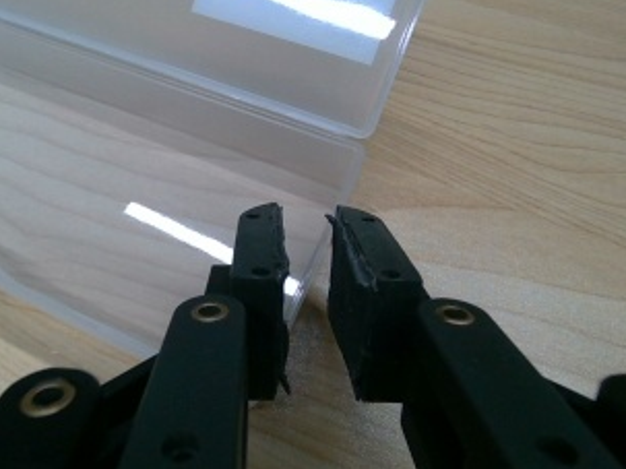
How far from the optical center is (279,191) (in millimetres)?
134

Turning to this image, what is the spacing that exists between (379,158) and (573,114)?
72 mm

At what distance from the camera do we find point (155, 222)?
0.408 feet

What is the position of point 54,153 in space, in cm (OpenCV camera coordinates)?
(-8.1, -2.5, 13.2)

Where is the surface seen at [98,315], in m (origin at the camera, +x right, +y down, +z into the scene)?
(-0.055, 0.021, 0.110)

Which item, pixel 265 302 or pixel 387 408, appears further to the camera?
pixel 387 408

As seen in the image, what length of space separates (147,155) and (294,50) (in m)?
0.055

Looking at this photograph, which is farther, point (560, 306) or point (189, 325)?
point (560, 306)

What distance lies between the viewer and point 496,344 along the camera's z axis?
0.068 m

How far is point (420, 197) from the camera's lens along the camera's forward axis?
0.454 feet

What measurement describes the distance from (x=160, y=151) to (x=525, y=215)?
0.368ft

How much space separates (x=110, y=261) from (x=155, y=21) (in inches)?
2.85

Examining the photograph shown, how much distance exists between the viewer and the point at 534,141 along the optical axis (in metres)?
0.154

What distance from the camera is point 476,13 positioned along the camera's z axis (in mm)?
186

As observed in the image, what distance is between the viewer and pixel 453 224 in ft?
0.441

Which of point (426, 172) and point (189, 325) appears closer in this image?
point (189, 325)

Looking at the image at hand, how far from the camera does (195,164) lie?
136 mm
